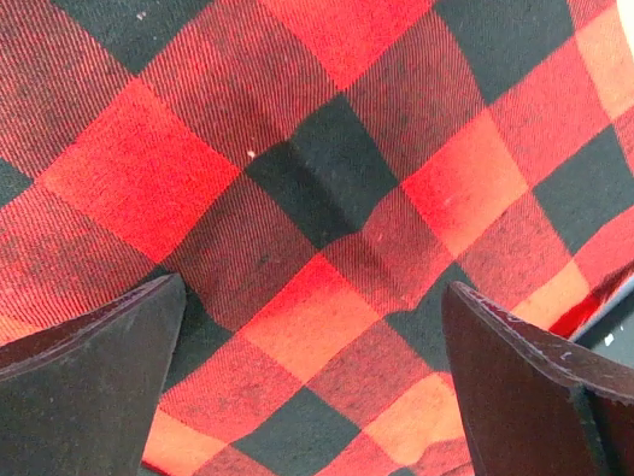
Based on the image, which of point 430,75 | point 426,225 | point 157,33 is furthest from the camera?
point 426,225

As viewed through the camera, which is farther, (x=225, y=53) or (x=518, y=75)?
(x=518, y=75)

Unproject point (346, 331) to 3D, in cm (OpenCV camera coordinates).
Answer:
(1.1, 3.4, 17.3)

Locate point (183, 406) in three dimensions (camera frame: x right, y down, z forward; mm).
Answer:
(-46, 58, 165)

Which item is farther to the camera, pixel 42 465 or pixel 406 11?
pixel 406 11

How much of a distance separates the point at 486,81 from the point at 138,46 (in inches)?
4.13

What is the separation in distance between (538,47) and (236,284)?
0.412 feet

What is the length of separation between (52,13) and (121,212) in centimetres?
5.0

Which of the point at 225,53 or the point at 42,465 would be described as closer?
the point at 42,465

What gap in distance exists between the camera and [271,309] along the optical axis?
159 mm

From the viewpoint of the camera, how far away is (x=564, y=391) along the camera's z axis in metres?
0.070

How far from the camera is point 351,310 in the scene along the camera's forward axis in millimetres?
169

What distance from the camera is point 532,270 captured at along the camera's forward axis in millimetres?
190

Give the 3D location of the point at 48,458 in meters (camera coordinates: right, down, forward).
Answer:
(-0.047, 0.038, 0.083)

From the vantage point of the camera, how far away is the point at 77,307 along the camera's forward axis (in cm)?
13.6

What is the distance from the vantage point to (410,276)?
17.2cm

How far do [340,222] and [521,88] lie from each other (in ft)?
0.249

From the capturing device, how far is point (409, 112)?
147mm

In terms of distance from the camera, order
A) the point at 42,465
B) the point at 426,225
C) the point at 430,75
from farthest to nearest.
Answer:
the point at 426,225 > the point at 430,75 > the point at 42,465

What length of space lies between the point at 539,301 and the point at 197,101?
0.524ft

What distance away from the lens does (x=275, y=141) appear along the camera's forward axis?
0.136 metres

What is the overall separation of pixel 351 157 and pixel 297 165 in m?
0.018

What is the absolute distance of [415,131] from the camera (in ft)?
0.491
